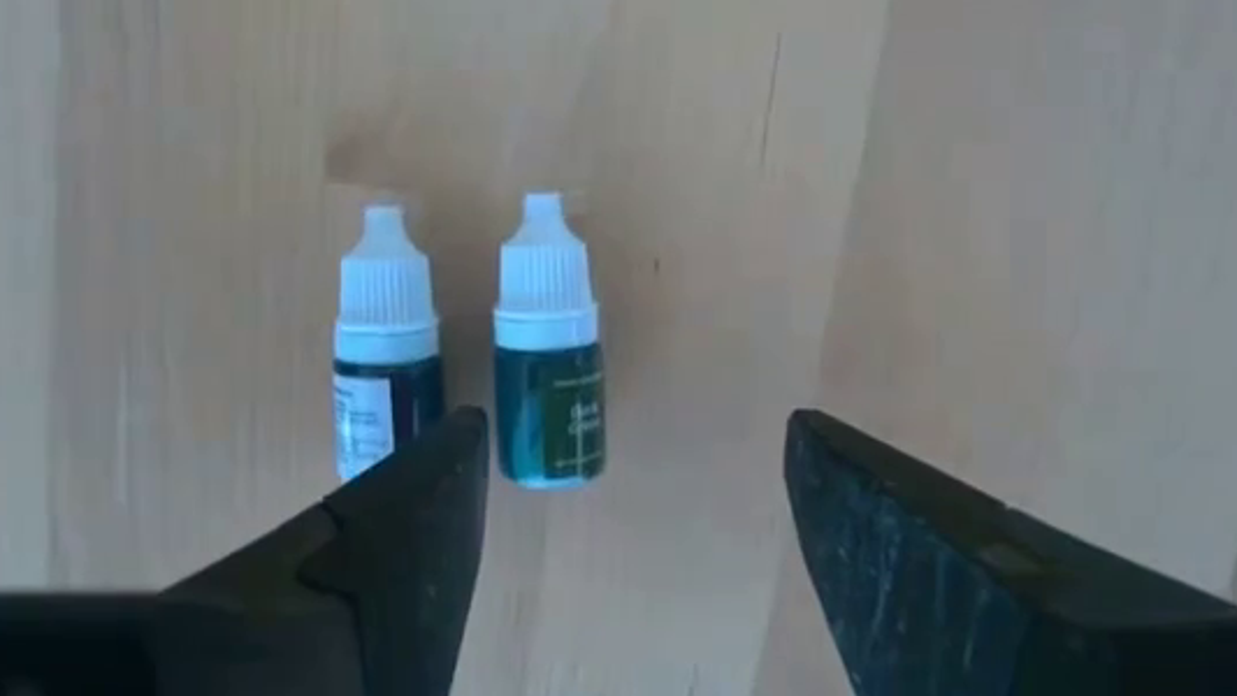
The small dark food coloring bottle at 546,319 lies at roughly 12.4 centimetres from the camera.
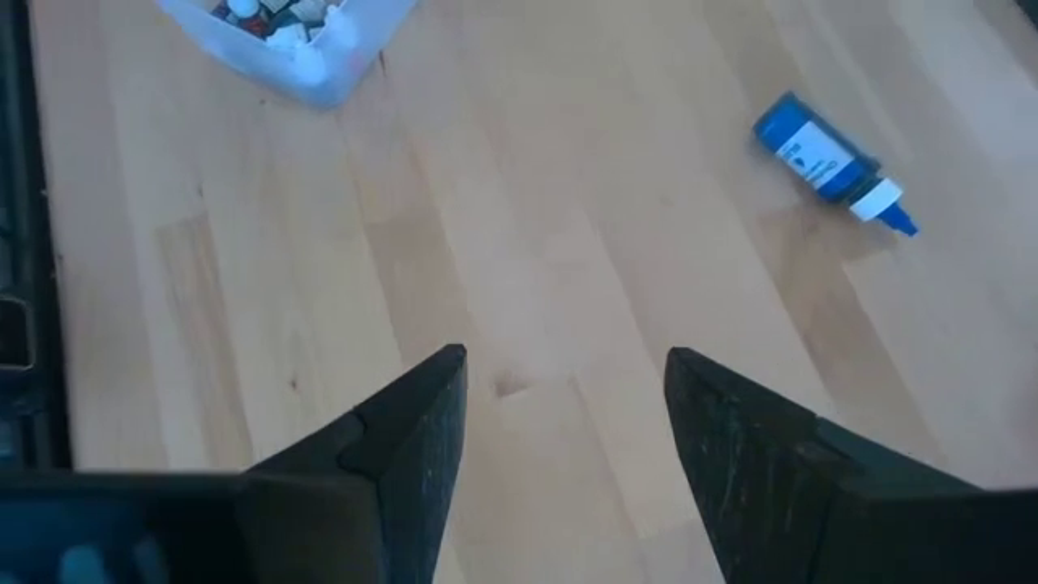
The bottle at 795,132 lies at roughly 33.2 centimetres from the camera.
